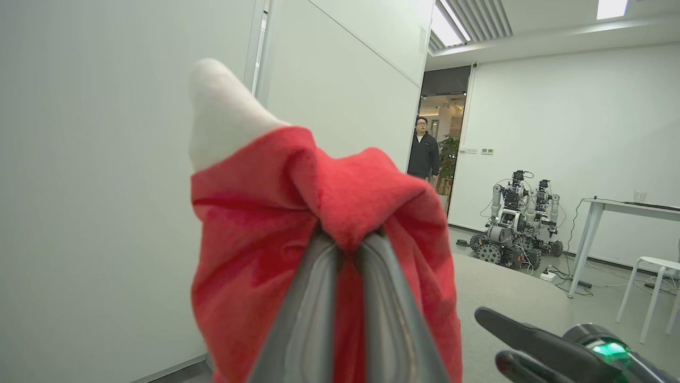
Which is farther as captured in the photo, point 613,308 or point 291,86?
point 613,308

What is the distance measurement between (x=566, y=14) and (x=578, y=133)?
1573mm

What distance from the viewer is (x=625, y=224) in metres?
3.089

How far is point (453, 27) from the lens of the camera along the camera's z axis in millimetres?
3954

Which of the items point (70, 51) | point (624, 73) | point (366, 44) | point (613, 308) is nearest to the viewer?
point (70, 51)

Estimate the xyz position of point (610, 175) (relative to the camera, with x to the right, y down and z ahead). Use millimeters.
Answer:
(3487, -87, 3272)

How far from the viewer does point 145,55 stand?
55.3 cm

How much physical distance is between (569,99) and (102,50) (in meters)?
4.947

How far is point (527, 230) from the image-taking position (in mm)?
2727

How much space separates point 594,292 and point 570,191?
188.2 centimetres

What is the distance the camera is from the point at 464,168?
14.865 feet

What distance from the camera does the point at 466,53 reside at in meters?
4.309

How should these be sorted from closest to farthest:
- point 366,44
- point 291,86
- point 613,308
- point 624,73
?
point 291,86 < point 366,44 < point 613,308 < point 624,73

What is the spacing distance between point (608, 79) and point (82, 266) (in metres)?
5.252

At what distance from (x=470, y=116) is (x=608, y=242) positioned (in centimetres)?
262.0

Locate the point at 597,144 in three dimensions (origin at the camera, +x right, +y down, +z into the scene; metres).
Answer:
(3.419, -0.505, 3.386)

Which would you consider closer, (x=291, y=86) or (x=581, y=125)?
(x=291, y=86)

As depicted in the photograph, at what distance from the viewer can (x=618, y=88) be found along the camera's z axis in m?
3.289

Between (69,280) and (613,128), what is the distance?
16.638 ft

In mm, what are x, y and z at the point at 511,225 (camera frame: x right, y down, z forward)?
(1802, 467, 2754)

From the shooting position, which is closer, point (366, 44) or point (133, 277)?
point (133, 277)

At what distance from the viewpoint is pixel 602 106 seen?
3381mm

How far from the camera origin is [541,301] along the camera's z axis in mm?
818
